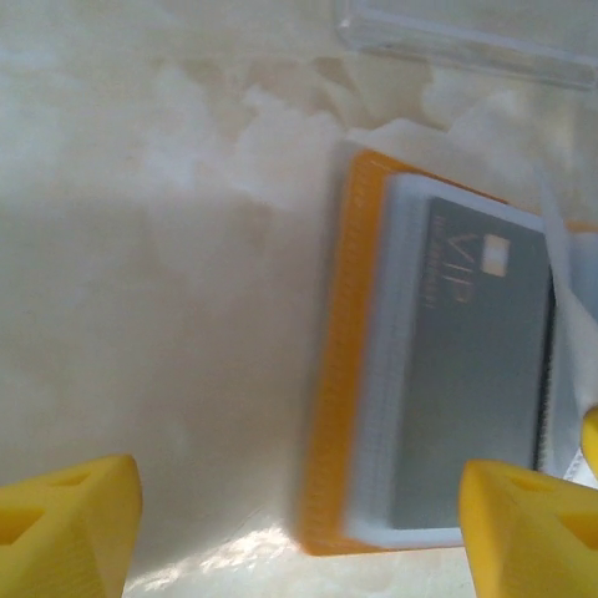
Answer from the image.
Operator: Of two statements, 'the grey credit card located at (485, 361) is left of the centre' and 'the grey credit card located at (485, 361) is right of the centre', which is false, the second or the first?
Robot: the first
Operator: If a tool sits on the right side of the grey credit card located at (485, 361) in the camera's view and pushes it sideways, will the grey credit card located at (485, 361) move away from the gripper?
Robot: no
